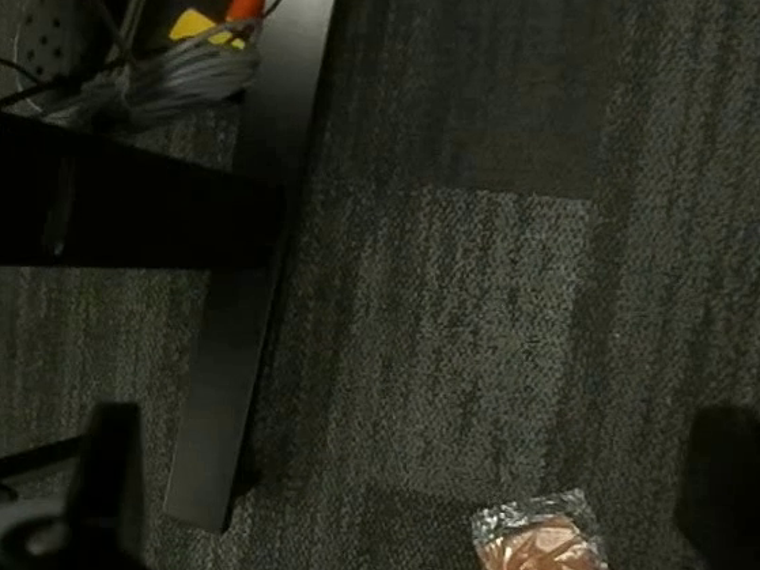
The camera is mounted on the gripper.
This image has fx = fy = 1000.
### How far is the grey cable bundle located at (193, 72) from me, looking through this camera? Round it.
61 centimeters

